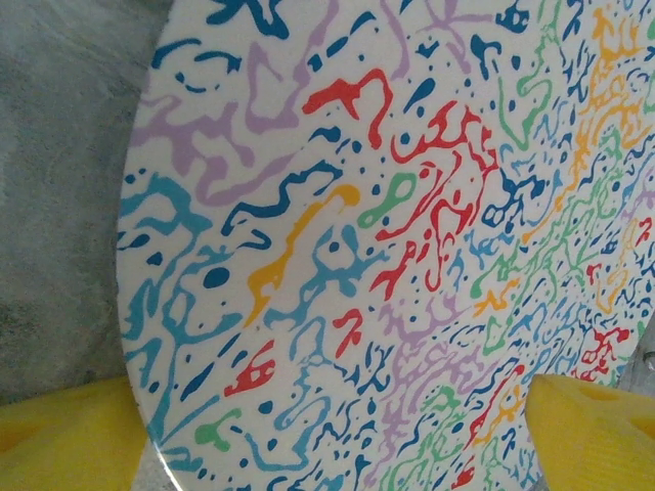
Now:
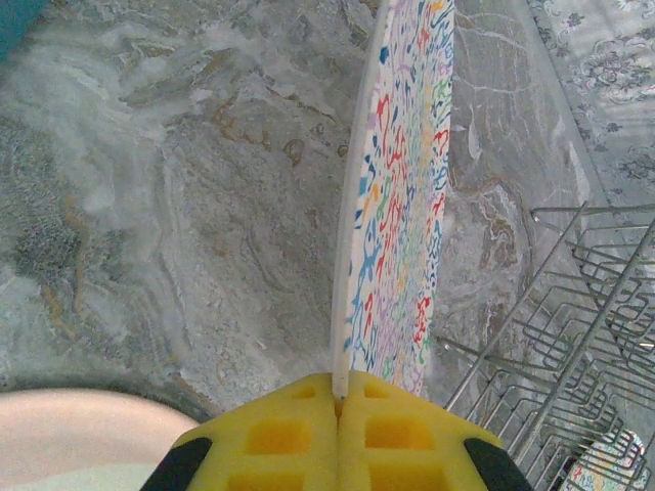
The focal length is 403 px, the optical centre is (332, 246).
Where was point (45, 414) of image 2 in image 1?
out of view
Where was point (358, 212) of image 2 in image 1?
moved
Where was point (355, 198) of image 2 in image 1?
moved
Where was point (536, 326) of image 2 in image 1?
out of view
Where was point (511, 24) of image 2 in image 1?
out of view
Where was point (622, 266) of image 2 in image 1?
out of view
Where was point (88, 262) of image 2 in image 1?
out of view
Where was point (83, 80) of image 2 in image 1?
out of view
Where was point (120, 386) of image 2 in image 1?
out of view
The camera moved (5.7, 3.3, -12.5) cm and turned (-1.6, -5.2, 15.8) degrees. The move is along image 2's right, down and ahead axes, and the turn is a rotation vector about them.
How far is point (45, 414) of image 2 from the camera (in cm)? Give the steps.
Same point in image 1: out of view, so can't triangulate
Depth ≈ 19.6 cm
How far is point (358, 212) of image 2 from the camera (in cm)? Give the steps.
Same point in image 1: it moved, so can't triangulate
Depth ≈ 7.7 cm
